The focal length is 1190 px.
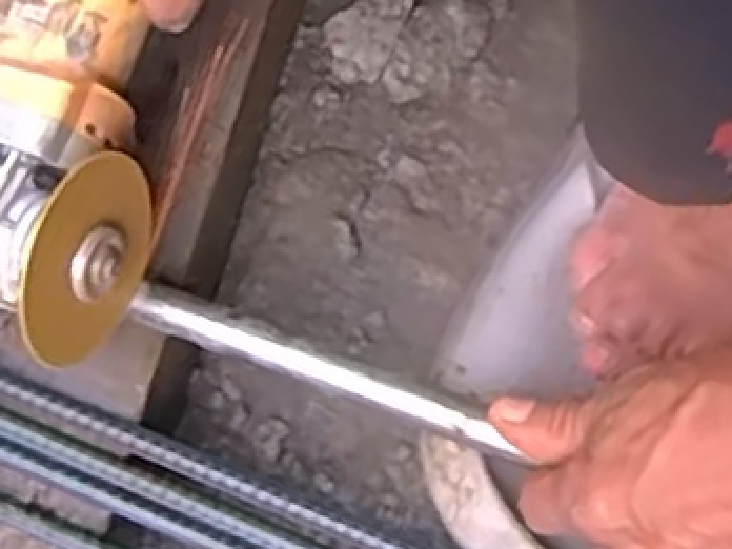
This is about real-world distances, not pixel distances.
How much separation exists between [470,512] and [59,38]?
0.238 metres

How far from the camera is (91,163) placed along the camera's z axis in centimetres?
44.4

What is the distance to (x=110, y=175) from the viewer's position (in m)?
0.453

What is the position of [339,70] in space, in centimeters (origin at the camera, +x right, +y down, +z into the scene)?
(-1.2, -10.1, 59.8)

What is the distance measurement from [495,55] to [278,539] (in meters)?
0.257

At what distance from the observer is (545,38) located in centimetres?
59.7

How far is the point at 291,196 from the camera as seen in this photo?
57.1 centimetres

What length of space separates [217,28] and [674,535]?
11.26 inches

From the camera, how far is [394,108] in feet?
1.943

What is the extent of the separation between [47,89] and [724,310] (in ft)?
0.904

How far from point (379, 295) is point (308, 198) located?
0.202ft

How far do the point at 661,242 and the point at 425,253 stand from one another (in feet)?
0.369

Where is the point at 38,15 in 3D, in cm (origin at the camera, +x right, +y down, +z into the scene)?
(-12.2, -9.7, 46.3)

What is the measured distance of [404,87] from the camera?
58.2 centimetres

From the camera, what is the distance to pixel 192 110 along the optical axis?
0.518 metres

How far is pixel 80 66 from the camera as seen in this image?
0.460 m

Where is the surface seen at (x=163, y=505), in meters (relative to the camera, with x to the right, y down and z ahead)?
(-0.083, 0.096, 0.497)

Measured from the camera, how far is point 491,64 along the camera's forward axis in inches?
23.29

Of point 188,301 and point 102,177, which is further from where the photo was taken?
point 188,301
